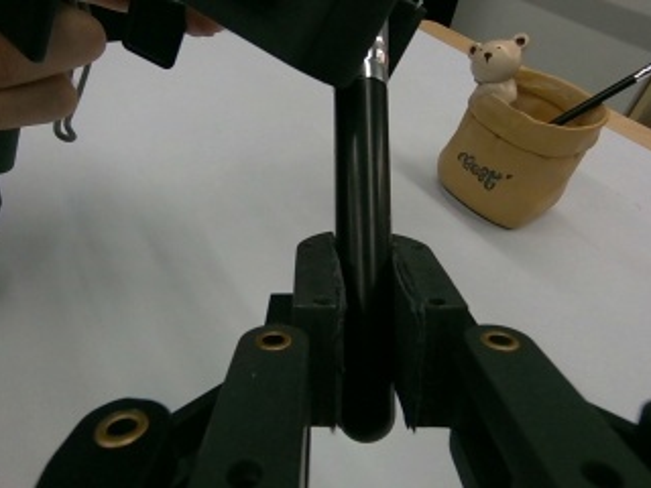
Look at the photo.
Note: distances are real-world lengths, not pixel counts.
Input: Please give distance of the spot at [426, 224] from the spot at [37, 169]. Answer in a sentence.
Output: The distance is about 26.0 cm.
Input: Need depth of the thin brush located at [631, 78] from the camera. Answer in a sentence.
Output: Its depth is about 25.3 cm.
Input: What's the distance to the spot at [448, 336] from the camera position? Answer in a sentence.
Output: Its depth is about 6.9 cm.
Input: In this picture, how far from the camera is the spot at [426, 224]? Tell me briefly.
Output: Estimated at 29.0 cm.
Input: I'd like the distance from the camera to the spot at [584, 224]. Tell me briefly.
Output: Somewhere near 30.7 cm.
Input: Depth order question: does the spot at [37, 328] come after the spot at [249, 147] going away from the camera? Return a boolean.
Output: false
